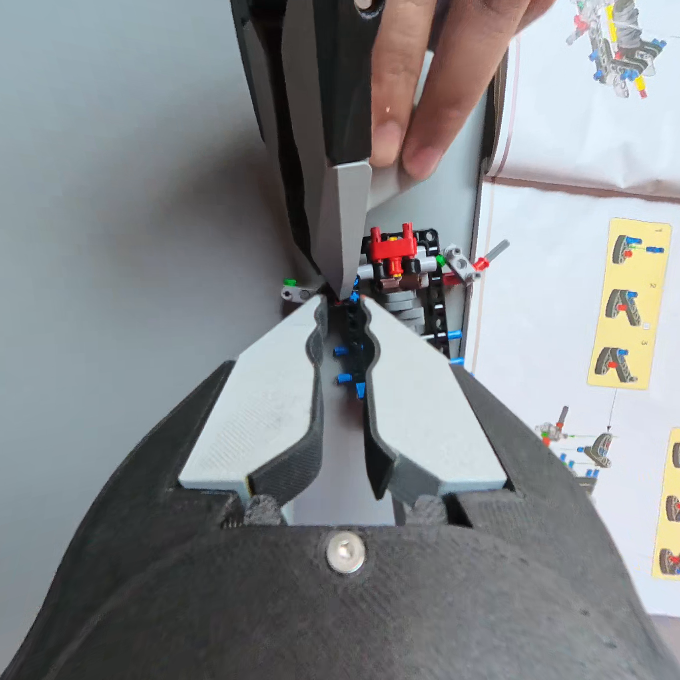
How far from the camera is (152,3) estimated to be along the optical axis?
16.1cm

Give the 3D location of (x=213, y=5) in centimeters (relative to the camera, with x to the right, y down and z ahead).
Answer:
(-6.5, -17.4, 16.2)

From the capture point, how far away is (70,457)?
18.3 centimetres

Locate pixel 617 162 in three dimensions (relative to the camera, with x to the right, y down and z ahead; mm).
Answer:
(151, -97, 170)

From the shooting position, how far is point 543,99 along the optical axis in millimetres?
164

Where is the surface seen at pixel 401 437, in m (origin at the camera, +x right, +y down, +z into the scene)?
(0.014, 0.022, 0.073)

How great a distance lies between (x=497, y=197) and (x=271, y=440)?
0.181 meters

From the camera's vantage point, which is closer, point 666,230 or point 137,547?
point 137,547

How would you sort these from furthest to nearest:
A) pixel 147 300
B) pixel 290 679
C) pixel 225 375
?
1. pixel 147 300
2. pixel 225 375
3. pixel 290 679

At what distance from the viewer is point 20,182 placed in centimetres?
16.6

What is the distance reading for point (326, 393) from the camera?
188 mm

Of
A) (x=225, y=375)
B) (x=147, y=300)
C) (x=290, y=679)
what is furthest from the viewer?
(x=147, y=300)

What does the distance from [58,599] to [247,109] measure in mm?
201

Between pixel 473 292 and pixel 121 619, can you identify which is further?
pixel 473 292

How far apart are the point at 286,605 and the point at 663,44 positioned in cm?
30.1

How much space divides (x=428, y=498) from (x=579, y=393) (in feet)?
0.607

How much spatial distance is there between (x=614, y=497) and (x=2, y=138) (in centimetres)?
40.0

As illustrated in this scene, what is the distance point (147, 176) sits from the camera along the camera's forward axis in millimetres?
170

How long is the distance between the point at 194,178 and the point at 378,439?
6.72 inches

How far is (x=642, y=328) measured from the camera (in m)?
0.191

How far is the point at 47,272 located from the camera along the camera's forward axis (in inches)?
6.77

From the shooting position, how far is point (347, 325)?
184 mm
